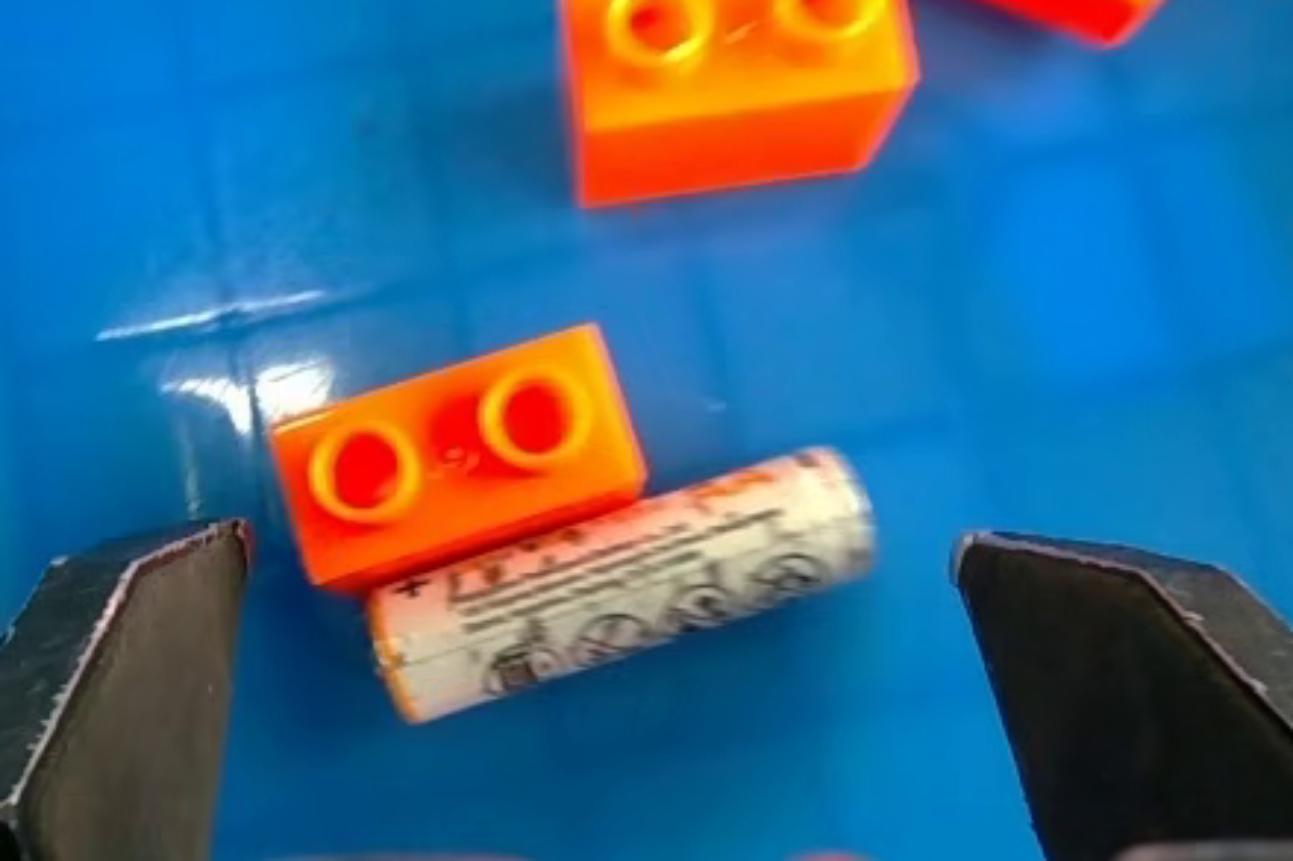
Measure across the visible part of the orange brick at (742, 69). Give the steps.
Real size ≈ 3.4 cm
Edge pixels: (572, 93), (913, 46)
Size in the image = √((913 - 572)² + (93 - 46)²) = 344 px
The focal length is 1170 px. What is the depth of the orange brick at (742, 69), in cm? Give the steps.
Depth = focal length · real size / size in the image = 1170 · 3.4 / 344 = 11.6 cm
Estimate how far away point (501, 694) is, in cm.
11.6
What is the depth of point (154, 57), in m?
0.136
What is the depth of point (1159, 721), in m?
0.077
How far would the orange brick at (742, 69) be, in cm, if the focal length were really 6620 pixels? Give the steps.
Depth = focal length · real size / size in the image = 6620 · 3.4 / 344 = 65.4 cm
